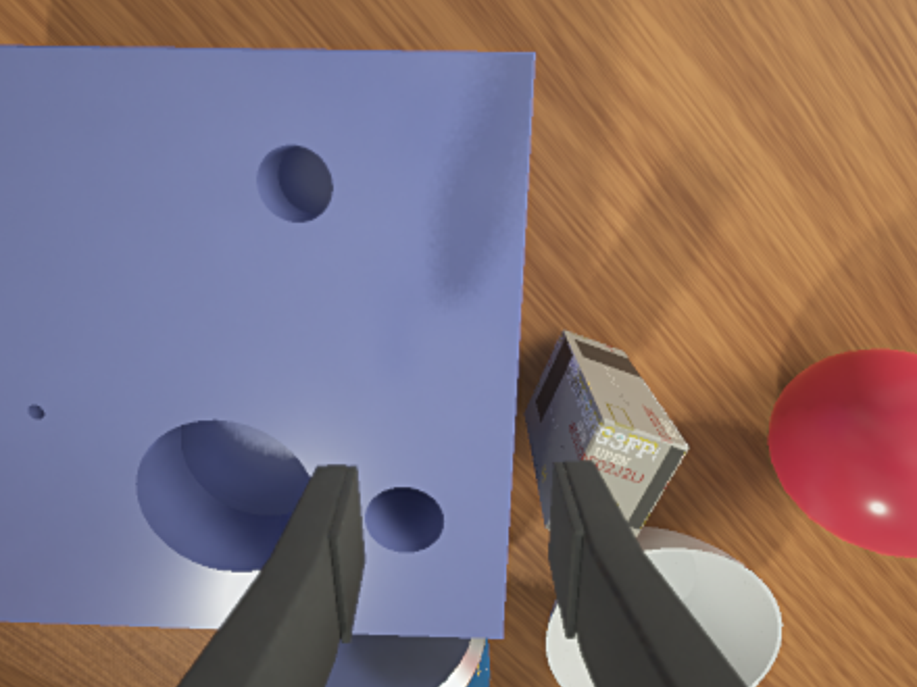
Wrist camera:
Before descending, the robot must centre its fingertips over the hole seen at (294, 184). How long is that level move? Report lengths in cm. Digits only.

7.1

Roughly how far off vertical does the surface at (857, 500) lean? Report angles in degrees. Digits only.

43

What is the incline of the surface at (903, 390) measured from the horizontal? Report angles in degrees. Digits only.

66

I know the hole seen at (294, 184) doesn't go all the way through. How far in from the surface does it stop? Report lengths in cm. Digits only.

1.5

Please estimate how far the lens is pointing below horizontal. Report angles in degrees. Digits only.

68

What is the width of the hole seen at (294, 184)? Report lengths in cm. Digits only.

1.8

